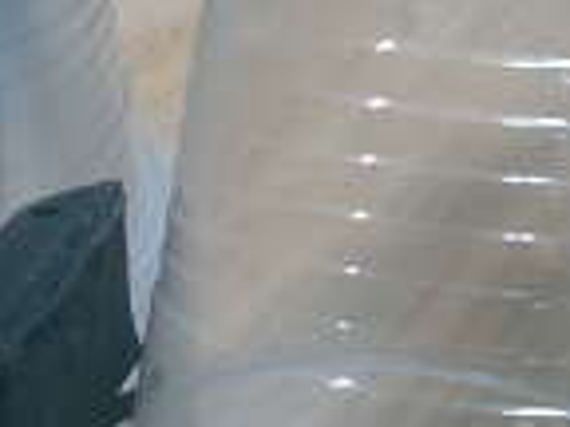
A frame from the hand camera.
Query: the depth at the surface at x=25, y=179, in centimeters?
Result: 10.4
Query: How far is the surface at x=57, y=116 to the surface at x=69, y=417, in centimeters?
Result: 4.1
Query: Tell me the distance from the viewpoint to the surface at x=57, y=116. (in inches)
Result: 4.2
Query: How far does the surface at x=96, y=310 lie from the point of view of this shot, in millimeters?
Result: 89
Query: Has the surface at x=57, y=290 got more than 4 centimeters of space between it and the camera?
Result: yes
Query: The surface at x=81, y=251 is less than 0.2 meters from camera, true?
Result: yes
